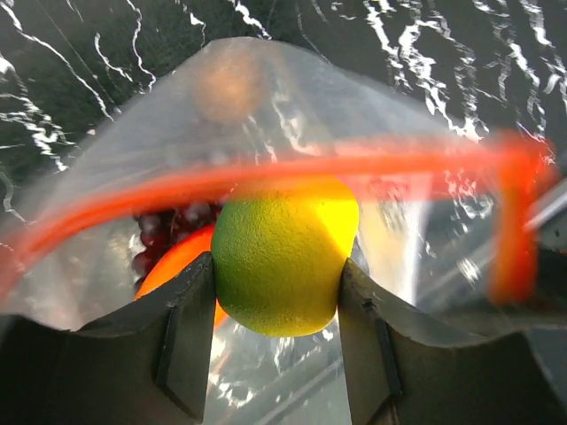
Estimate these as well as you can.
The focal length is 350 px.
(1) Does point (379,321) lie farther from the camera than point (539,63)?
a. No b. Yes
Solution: a.
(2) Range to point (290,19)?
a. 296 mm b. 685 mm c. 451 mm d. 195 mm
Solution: a.
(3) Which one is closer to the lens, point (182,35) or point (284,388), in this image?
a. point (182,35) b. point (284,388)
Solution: a.
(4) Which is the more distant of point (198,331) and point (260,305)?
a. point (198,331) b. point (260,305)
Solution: b.
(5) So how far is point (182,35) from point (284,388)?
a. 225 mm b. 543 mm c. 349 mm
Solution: c.
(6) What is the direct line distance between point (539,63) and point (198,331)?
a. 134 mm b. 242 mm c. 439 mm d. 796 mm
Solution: c.
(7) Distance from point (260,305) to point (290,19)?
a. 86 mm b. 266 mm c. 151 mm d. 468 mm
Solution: b.
